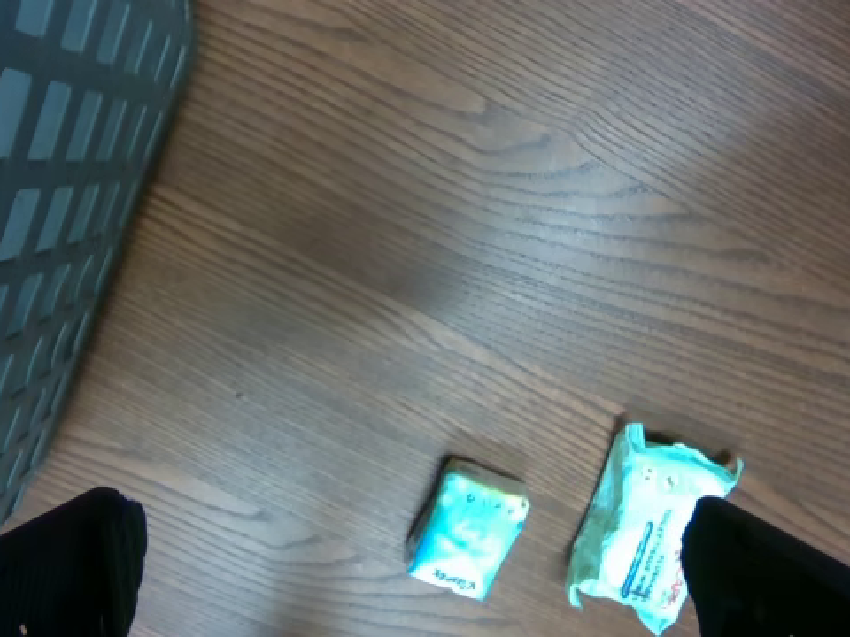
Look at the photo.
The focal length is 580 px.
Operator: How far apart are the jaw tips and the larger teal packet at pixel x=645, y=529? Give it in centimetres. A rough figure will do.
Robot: Approx. 30 centimetres
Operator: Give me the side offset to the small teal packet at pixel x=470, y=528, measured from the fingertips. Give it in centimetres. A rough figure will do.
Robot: 4 centimetres right
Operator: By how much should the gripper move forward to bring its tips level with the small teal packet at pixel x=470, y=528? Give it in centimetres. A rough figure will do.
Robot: Approx. 18 centimetres
